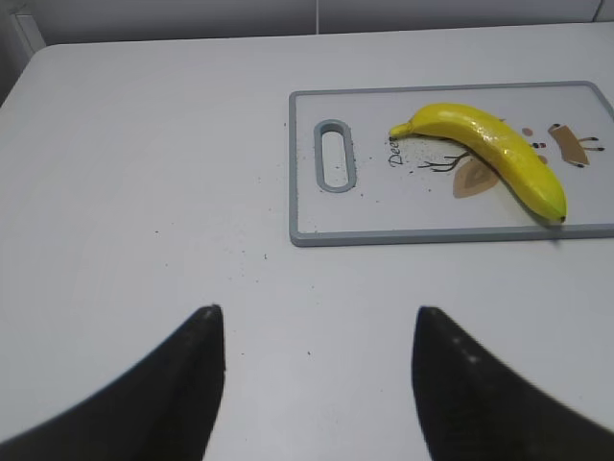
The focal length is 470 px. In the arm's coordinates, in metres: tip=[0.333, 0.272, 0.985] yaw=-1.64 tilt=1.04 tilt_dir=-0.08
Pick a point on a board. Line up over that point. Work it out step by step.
Board: pixel (422, 226)
Going straight down, the gripper lands: below the image
Error right in the image: about 0.104 m
Error up in the image: about 0.215 m
Image right, in the arm's axes = (cos(yaw), sin(yaw)) = (cos(-1.64), sin(-1.64)) = (-0.069, -0.998)
Image up, in the arm's axes = (-sin(yaw), cos(yaw)) = (0.998, -0.069)
Move = error right * image right + error up * image up = 0.104 * (-0.069, -0.998) + 0.215 * (0.998, -0.069) = (0.207, -0.119) m
Goal = tip + move = (0.333, 0.272) + (0.207, -0.119) = (0.540, 0.153) m
Length of the move = sqrt(0.207^2 + (-0.119)^2) = 0.239 m
Lined up before the move (within 0.02 m)? 0.239 >= 0.02, so no
